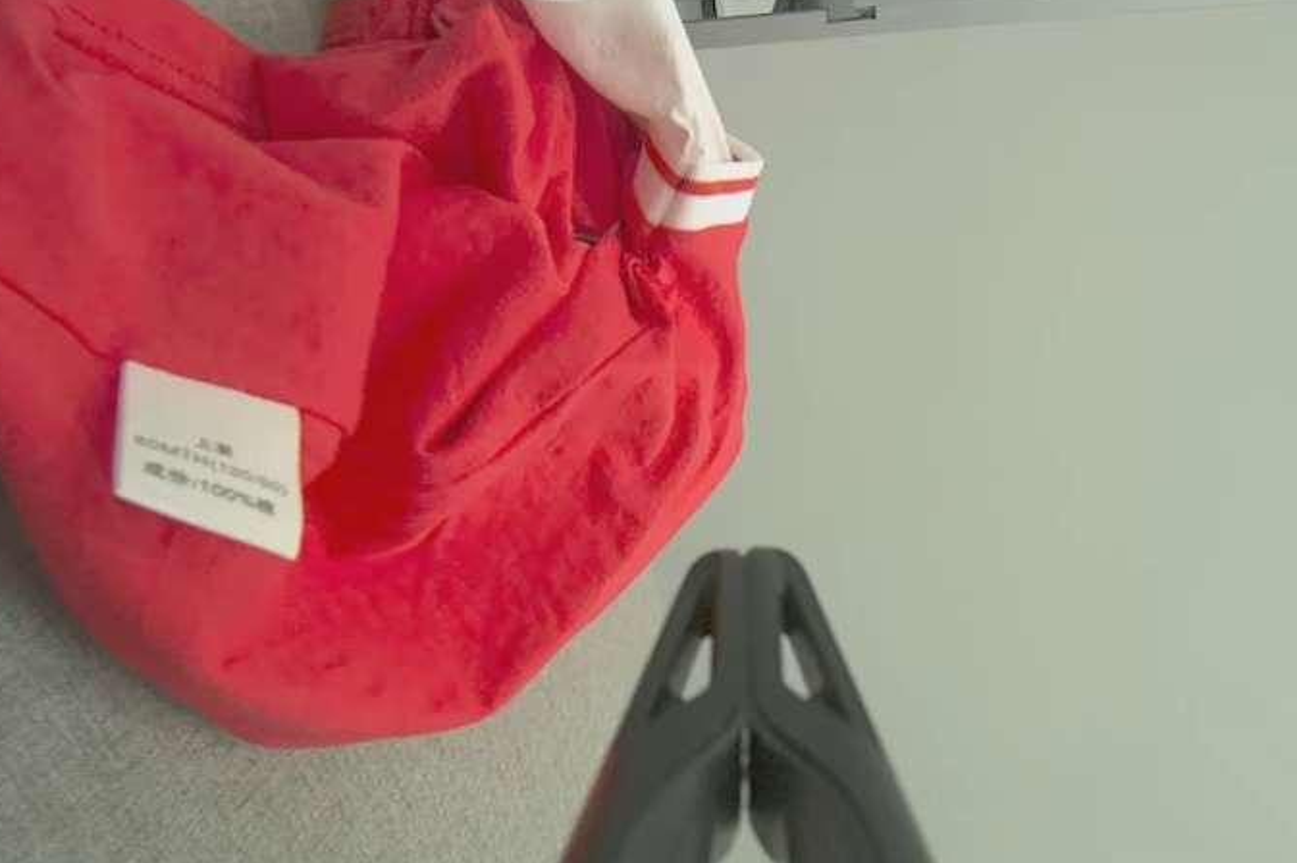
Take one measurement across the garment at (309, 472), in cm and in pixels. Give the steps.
Real size ≈ 13.0 cm
Opposite edges: (224, 29), (361, 740)
Size in the image = √((361 − 224)² + (740 − 29)²) = 724 px
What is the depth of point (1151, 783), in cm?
95.0
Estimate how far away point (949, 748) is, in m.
0.96
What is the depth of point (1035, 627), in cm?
86.5
